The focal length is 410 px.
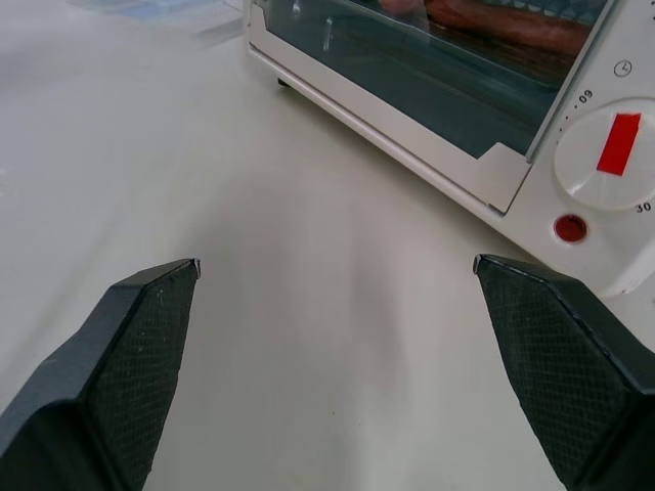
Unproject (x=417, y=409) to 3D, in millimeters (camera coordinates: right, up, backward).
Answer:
(37, -65, -158)

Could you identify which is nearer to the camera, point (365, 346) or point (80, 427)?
point (80, 427)

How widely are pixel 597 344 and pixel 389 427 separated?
10.6 centimetres

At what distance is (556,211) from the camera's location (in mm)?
179

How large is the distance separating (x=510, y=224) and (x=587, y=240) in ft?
0.12

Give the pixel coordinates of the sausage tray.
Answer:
[491,25]

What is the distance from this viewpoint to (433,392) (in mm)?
164

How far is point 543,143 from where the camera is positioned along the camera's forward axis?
179mm

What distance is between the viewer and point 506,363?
0.09 metres

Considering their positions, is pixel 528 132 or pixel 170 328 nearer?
pixel 170 328

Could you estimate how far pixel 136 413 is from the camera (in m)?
0.07

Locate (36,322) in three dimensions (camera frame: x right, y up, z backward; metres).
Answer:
(-0.122, -0.033, -0.169)

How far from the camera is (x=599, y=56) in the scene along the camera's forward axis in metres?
0.15

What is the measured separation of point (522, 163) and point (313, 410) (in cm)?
14.5

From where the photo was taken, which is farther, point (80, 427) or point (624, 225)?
point (624, 225)

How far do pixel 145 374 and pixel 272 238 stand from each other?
0.517ft

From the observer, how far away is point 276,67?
1.043 ft

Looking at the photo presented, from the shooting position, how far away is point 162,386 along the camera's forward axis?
0.08 metres
